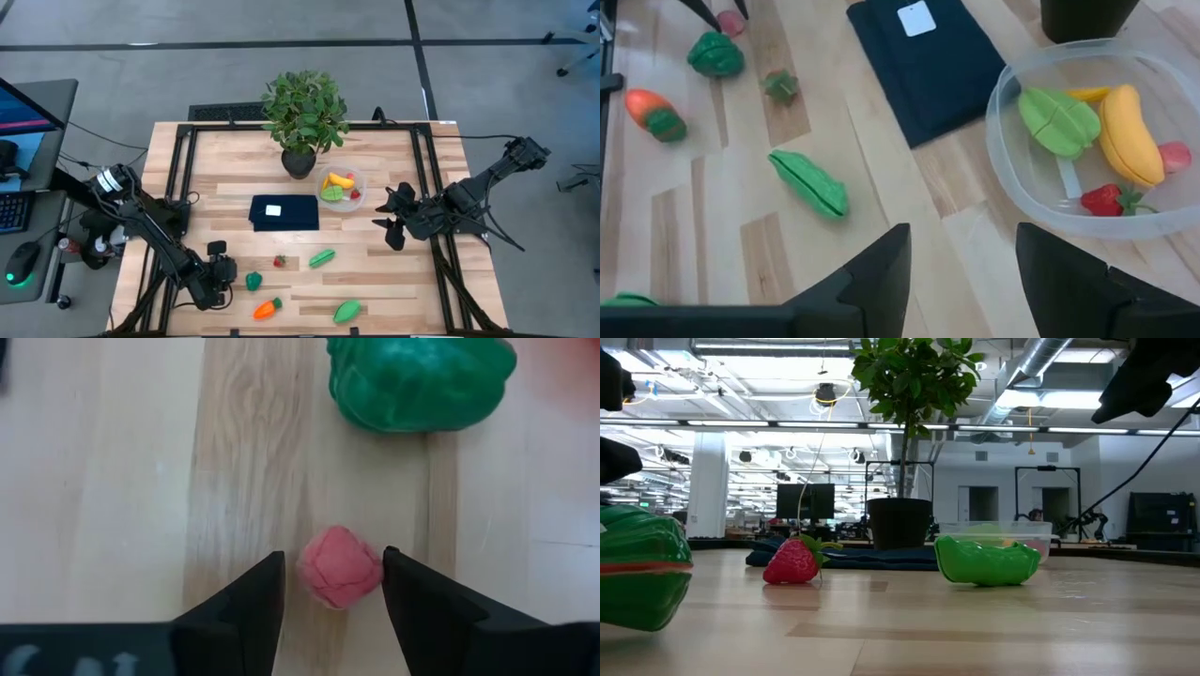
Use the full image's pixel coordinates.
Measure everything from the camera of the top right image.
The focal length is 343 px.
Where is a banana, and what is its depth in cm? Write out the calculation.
Location: (1131, 133)
Edge pixels: (1109, 94), (1143, 185)
Span in pixels = √((1143 - 1109)² + (185 - 94)²) = 97 px
Actual span ≈ 8.3 cm
Distance = focal length × actual span / span in pixels = 343 × 8.3 / 97 = 29.3 cm
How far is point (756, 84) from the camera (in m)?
0.403
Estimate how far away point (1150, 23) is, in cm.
37.0
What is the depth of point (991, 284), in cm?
27.2
